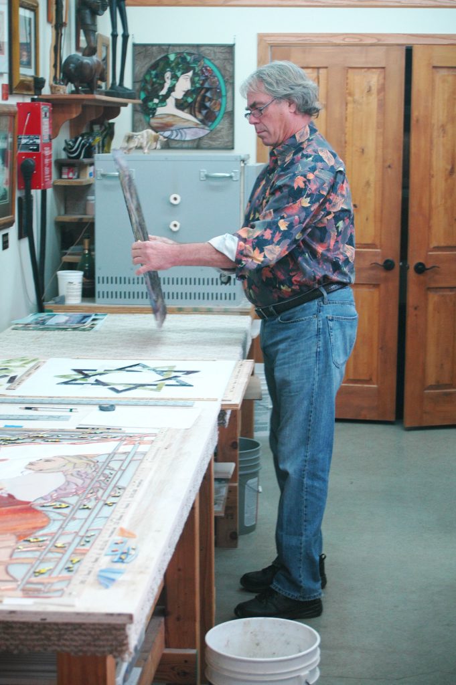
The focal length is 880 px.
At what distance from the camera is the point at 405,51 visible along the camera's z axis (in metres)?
5.12

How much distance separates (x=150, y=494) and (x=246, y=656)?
0.96m

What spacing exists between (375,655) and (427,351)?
273 centimetres

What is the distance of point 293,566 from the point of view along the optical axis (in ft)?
9.48

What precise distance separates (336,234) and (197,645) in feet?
4.18

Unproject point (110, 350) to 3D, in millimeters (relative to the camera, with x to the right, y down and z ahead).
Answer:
(-401, 26, 3006)

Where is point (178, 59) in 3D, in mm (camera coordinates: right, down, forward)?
(-286, -1631, 5094)

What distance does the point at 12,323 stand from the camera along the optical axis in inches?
136

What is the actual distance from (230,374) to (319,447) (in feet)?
1.30

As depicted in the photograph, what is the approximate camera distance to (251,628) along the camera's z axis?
238cm

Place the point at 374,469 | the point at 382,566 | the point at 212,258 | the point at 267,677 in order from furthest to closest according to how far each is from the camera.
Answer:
1. the point at 374,469
2. the point at 382,566
3. the point at 212,258
4. the point at 267,677

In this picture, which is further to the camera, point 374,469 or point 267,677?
point 374,469

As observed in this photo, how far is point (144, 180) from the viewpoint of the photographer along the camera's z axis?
3.61m

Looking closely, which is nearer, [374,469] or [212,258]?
[212,258]

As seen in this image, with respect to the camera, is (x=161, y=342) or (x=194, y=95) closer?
(x=161, y=342)

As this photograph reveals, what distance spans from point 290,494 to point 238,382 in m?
0.49

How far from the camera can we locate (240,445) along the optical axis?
3.89 m

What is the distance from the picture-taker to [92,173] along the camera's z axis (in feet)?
14.1

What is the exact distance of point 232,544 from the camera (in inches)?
142

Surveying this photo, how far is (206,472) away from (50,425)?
0.48 meters

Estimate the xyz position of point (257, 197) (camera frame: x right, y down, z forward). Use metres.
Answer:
(0.10, -0.47, 2.86)

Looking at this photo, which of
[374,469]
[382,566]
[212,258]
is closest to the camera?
[212,258]

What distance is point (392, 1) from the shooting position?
5.09 meters
